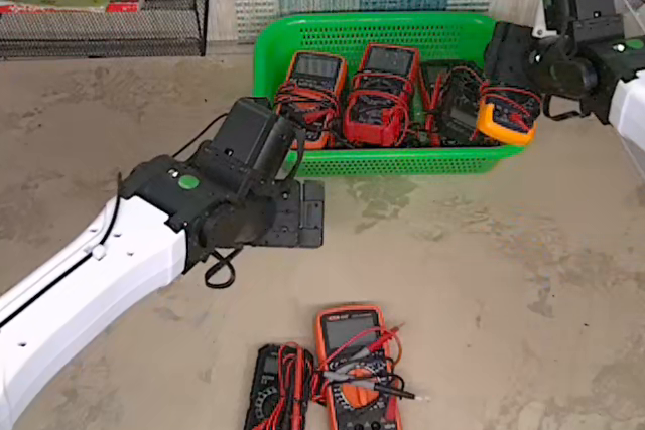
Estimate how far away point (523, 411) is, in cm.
86.8
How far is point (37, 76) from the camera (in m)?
1.216
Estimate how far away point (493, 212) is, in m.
1.036
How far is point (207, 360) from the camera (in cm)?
90.9
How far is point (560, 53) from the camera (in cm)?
75.2
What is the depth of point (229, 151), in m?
0.637
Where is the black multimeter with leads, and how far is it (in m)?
(284, 376), 0.855 m
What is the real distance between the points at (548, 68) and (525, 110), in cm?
12.7
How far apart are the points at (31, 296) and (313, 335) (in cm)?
45.8
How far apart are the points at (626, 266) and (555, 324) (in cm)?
13.5
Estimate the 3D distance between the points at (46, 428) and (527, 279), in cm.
60.1
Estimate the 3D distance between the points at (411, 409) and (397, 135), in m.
0.348
